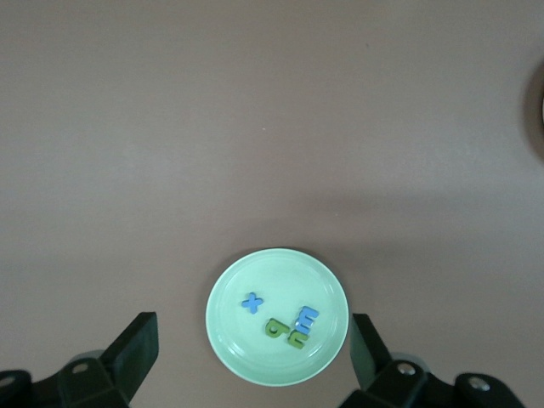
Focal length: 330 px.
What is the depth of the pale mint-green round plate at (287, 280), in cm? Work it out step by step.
Physical size ≈ 20.0 cm
Opposite edges: (277, 248), (277, 385)
Size in the image = 385 − 248 = 137 px
Distance from the camera = focal length × physical size ÷ size in the image = 330 × 20.0 ÷ 137 = 48.2 cm
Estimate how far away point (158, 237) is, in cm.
47.2
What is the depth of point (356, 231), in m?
0.48
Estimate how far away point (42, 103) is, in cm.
45.1
